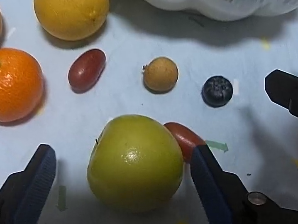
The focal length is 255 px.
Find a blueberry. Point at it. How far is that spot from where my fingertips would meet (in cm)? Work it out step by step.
Where the fingertips would meet: at (122, 149), depth: about 13.1 cm
Blueberry: at (217, 91), depth: about 16.1 cm
Forward = object depth - fingertip depth = 16.1 - 13.1 = 3.0 cm
Right of the fingertips: about 6.3 cm
Down from the fingertips: about -2.9 cm
Straight-line distance = sqrt(forward^2 + right^2 + down^2) = sqrt(3.0^2 + 6.3^2 + (-2.9)^2) = 7.6 cm
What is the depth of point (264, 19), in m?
0.218
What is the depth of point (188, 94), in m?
0.171
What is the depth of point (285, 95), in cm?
11.3
